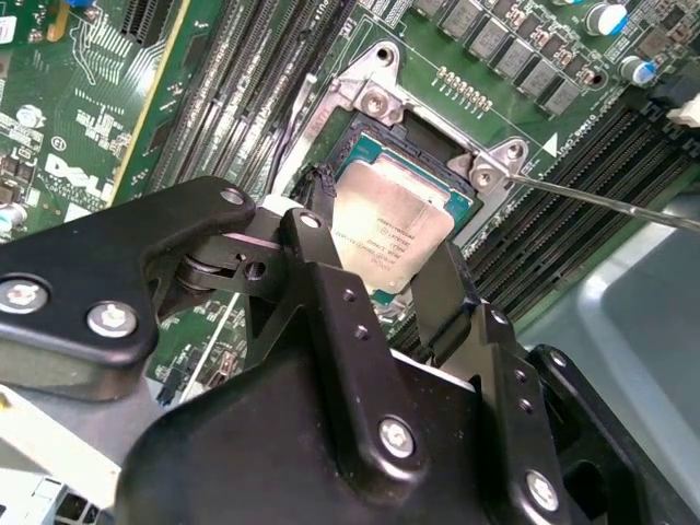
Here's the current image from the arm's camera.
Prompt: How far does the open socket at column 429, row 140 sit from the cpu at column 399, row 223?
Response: around 3.0 centimetres

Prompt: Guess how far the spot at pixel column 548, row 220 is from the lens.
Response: around 16.2 centimetres

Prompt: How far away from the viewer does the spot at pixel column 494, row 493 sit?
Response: around 6.8 centimetres

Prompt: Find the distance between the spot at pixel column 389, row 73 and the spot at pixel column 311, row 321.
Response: around 9.2 centimetres

